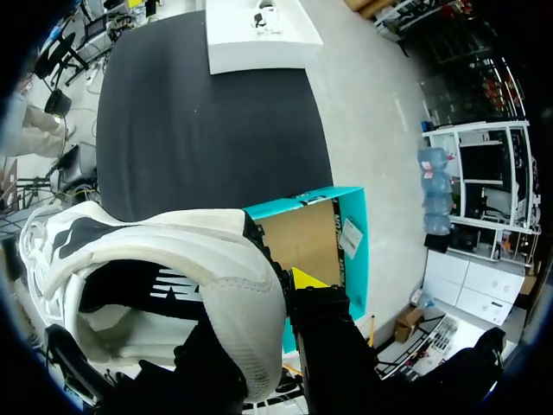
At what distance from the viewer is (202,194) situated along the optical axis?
0.443 metres

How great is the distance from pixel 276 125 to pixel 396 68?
8.719 ft

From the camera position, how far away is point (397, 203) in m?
1.701

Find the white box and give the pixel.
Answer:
[260,35]

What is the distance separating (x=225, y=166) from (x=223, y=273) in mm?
421

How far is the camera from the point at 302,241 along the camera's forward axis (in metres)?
0.529

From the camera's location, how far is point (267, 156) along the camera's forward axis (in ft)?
1.584

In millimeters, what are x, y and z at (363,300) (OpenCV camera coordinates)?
(261, 295, 459)

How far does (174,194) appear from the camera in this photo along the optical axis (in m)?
0.420

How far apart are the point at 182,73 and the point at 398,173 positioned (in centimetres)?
206.4

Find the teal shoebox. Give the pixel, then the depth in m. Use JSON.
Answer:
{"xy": [320, 234], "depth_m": 0.542}

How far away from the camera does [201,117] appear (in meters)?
0.421

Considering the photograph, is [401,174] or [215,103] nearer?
[215,103]

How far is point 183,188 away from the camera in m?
0.426

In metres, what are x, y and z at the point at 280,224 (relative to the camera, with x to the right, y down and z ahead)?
(0.007, 0.056, 0.503)

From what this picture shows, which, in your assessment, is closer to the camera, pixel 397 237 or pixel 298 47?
pixel 298 47

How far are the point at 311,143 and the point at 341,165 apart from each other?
104.6cm

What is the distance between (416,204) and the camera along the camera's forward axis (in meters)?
1.818
